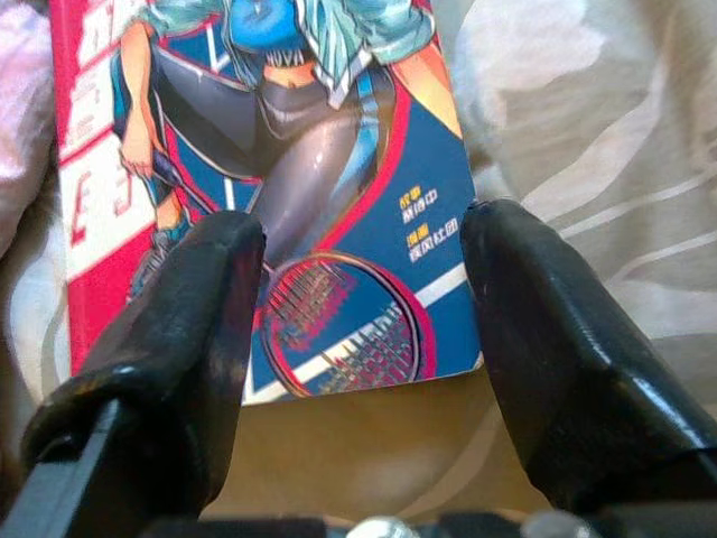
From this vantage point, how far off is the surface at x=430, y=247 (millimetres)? 115
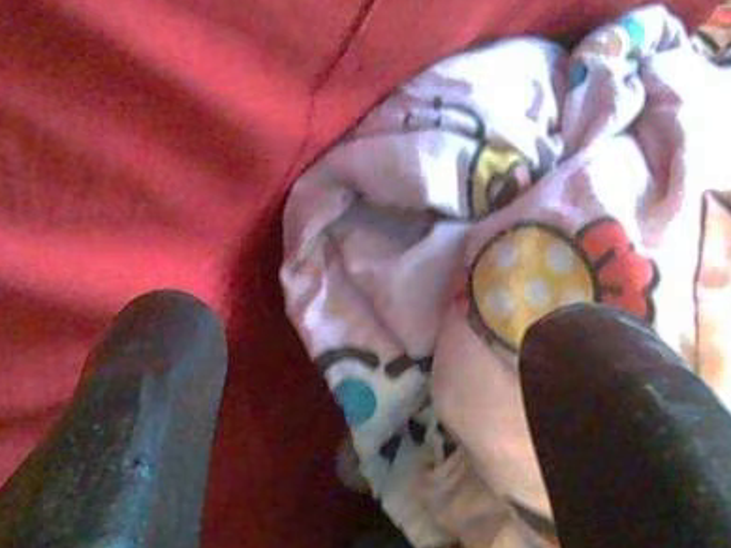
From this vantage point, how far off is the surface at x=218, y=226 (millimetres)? 349
